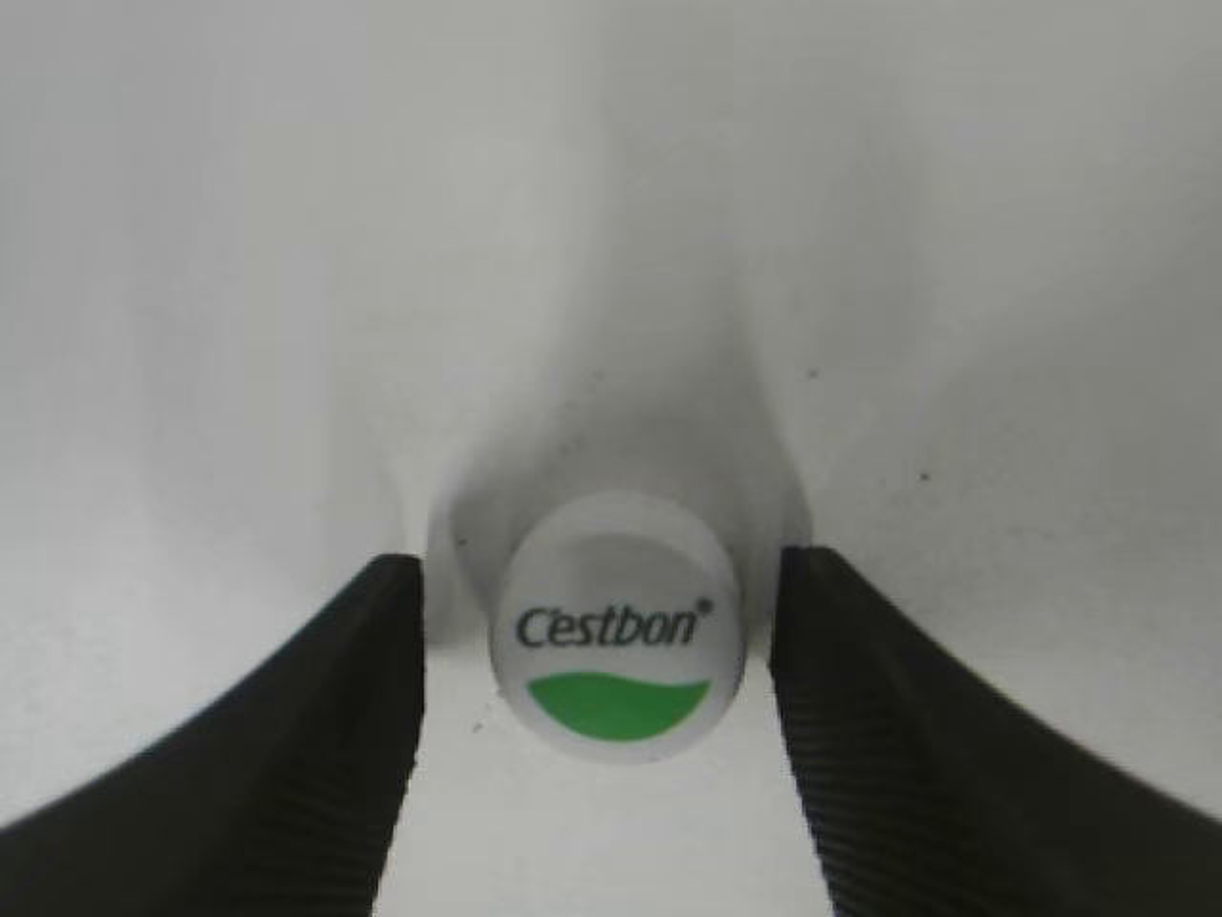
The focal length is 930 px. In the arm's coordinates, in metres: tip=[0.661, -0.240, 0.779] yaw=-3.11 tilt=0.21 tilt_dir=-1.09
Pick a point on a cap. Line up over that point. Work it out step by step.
Cap: at (611, 650)
Going straight down, the gripper lands at: (607, 619)
Gap right in the picture ~ 0.002 m
Gap up in the picture ~ 0.007 m (as if seen from straight overhead; perspective puts the point's pixel below the landing spot)
Picture right, in the arm's axes = (cos(yaw), sin(yaw)) = (cos(-3.11), sin(-3.11)) = (-1.000, -0.032)
Picture up, in the arm's axes = (-sin(yaw), cos(yaw)) = (0.032, -1.000)
Move = gap right * picture right + gap up * picture up = 0.002 * (-1.000, -0.032) + 0.007 * (0.032, -1.000) = (-0.002, -0.007) m
Goal = tip + move = (0.661, -0.240) + (-0.002, -0.007) = (0.659, -0.247) m
Length of the move = sqrt((-0.002)**2 + (-0.007)**2) = 0.007 m
Lined up before the move (within 0.02 m)? 0.007 < 0.02, so yes
